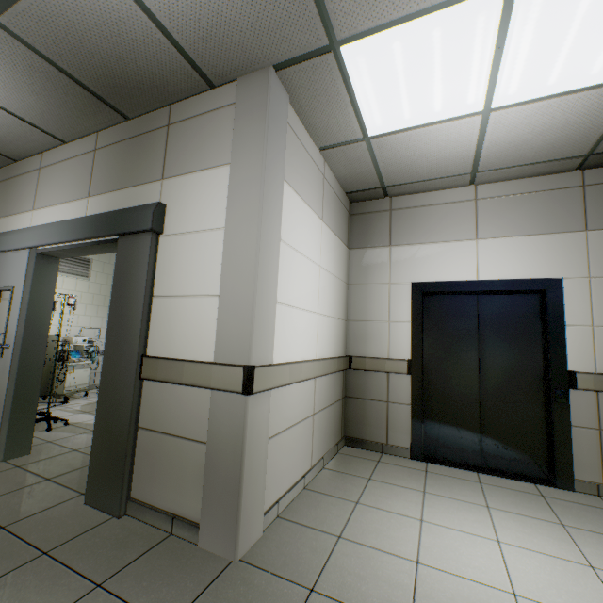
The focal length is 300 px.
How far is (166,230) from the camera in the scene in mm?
2451

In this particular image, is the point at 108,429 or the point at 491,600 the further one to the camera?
the point at 108,429

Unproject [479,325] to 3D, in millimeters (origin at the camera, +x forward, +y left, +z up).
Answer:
(3557, -2095, -283)

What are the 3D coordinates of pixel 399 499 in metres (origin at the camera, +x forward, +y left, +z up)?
(2.60, -0.84, -1.71)

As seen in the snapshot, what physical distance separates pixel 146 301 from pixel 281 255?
3.65ft

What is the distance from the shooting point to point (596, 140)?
281 centimetres

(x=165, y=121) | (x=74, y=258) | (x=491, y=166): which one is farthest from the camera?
(x=74, y=258)

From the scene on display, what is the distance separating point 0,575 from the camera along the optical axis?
1.62 m

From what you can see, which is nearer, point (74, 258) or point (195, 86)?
point (195, 86)

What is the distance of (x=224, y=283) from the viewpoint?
6.89 ft

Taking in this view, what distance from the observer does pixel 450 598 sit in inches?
63.4

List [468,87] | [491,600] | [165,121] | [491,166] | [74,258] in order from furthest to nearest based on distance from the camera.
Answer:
1. [74,258]
2. [491,166]
3. [165,121]
4. [468,87]
5. [491,600]

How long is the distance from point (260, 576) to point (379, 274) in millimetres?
3246

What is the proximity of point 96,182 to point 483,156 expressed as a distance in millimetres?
3899

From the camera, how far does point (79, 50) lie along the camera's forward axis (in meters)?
2.14

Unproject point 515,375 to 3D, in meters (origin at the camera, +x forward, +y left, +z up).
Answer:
(3.35, -2.38, -0.82)

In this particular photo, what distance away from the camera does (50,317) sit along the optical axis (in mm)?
3312

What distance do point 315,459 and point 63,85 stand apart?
3979 mm

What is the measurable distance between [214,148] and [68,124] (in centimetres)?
178

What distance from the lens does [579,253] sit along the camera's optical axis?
3170mm

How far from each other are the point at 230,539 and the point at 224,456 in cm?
47

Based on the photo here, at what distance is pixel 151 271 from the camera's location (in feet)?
7.86

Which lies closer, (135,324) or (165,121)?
(135,324)
